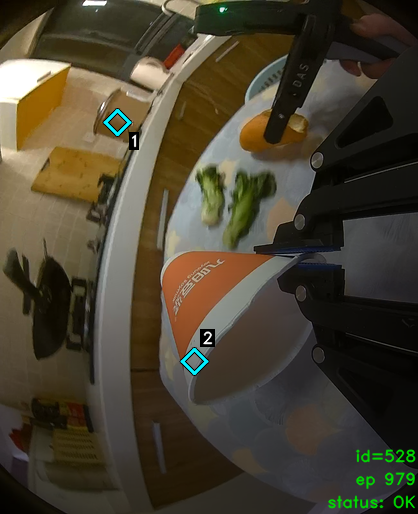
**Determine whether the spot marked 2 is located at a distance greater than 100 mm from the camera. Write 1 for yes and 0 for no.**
0

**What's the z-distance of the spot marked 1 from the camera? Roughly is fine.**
Depth: 679 mm.

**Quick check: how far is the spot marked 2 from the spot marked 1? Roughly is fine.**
Straight line: 1000 mm.

